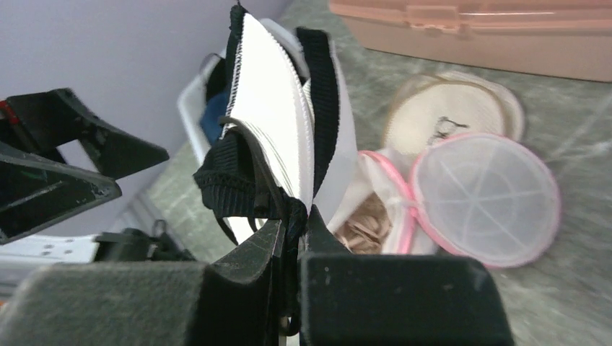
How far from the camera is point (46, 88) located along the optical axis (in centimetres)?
58.7

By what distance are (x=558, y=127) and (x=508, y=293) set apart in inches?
8.32

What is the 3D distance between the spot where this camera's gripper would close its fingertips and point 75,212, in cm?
18.7

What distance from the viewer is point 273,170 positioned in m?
0.133

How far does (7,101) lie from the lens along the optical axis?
0.837 ft

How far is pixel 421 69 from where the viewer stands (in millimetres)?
523

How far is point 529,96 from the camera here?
0.412 m

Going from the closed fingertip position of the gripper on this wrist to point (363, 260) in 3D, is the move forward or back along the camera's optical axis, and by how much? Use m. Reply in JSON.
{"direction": "back", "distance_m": 0.116}

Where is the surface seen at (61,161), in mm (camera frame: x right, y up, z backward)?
(-229, 10, -284)

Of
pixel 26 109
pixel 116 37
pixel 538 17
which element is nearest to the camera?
pixel 26 109

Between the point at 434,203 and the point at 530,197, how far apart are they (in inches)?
4.37

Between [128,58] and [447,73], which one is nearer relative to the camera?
[447,73]

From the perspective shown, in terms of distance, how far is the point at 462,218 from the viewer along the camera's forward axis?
1.185 ft

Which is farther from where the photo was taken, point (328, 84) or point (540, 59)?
point (540, 59)

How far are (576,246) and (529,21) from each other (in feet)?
0.804

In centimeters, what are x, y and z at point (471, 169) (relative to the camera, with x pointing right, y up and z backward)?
(19.5, 0.2, -37.9)

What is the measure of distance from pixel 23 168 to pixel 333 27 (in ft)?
2.073

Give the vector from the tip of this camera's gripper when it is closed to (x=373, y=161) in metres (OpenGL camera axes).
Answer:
(0.081, 0.031, -0.232)

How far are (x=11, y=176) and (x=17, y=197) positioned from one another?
0.62 inches

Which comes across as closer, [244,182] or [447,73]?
[244,182]

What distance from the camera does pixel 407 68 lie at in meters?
0.538

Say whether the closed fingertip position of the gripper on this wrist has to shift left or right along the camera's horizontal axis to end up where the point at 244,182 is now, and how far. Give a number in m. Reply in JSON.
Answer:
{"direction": "left", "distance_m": 0.026}

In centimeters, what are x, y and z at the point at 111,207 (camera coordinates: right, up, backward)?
(-48.7, -8.7, -75.5)

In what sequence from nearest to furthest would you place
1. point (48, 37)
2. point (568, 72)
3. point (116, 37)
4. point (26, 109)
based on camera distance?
point (26, 109)
point (568, 72)
point (48, 37)
point (116, 37)

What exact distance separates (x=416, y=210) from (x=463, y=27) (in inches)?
9.43

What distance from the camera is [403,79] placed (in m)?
0.531

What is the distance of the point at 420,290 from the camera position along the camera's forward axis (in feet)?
0.103
